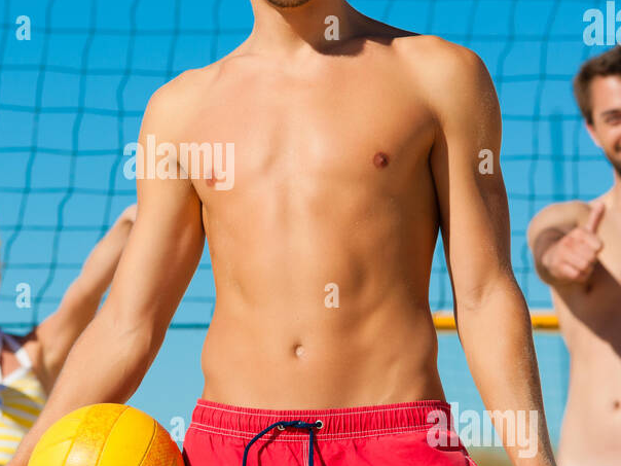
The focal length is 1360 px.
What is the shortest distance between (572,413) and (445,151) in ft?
8.82

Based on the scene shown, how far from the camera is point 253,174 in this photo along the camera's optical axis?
8.87 ft

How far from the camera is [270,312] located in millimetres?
2654

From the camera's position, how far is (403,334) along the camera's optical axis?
264 centimetres

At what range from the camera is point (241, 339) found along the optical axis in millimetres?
2691

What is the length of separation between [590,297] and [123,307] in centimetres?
279

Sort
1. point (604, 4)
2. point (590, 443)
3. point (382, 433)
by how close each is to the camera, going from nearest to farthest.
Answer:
point (382, 433) → point (590, 443) → point (604, 4)

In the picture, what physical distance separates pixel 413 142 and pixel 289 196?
10.4 inches

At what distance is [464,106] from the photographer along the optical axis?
2.69m

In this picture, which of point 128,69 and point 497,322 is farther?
point 128,69

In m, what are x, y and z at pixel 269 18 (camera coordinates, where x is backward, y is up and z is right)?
(-2.81, 0.45, -0.08)

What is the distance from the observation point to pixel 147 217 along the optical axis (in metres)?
2.83

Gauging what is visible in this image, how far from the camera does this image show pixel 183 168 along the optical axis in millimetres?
2783

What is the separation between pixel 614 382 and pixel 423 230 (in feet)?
8.41

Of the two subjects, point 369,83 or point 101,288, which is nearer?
point 369,83

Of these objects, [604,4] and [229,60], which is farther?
[604,4]

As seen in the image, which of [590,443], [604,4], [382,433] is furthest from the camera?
[604,4]

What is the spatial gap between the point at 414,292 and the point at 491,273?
152mm

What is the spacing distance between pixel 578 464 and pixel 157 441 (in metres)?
2.74

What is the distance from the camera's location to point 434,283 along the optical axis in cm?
956

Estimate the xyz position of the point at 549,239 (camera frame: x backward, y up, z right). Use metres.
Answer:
(-5.11, -0.02, 0.88)

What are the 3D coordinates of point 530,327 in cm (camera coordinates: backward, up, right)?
(-264, -18, 42)

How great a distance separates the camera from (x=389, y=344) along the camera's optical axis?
8.61 feet
